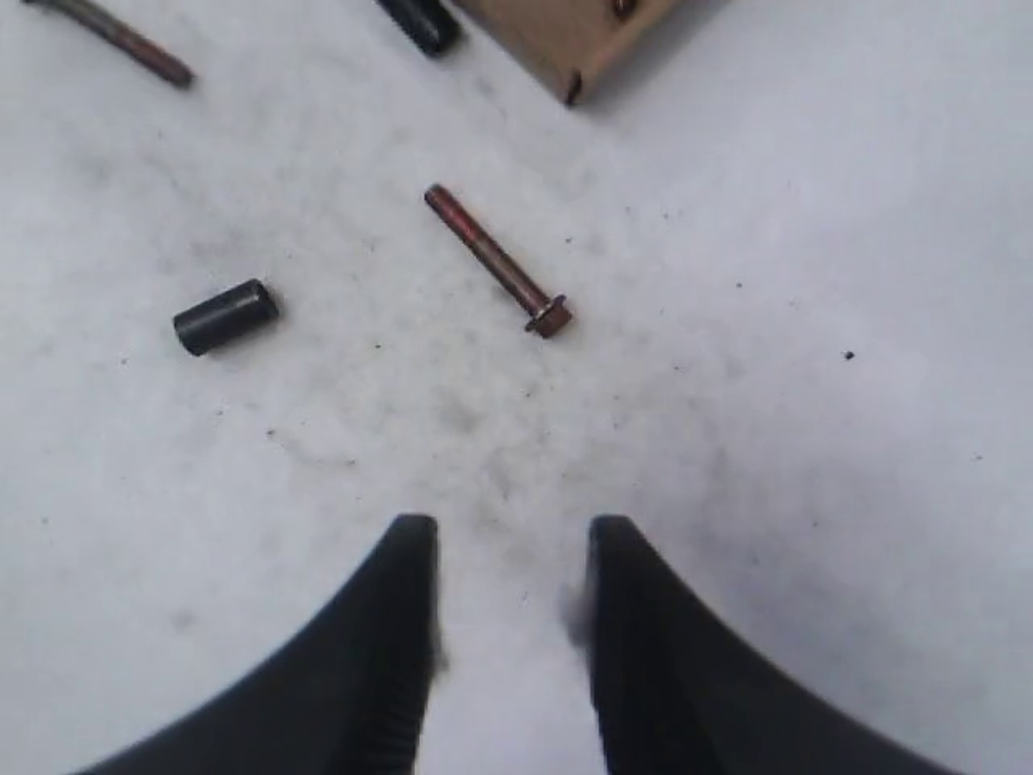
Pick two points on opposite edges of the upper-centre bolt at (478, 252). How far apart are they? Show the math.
Real span ≈ 7.0 cm
Opposite edges: (428, 206), (563, 329)
Span in pixels = √((563 − 428)² + (329 − 206)²) = 183 px
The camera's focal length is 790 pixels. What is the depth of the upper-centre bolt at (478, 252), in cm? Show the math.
Depth = focal length × real span ÷ span in pixels = 790 × 7.0 ÷ 183 = 30.2 cm
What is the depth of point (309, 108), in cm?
30.6
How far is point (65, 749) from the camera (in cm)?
31.0
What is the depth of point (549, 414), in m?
0.307
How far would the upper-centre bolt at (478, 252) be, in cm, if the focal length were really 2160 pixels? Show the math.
Depth = focal length × real span ÷ span in pixels = 2160 × 7.0 ÷ 183 = 82.6 cm
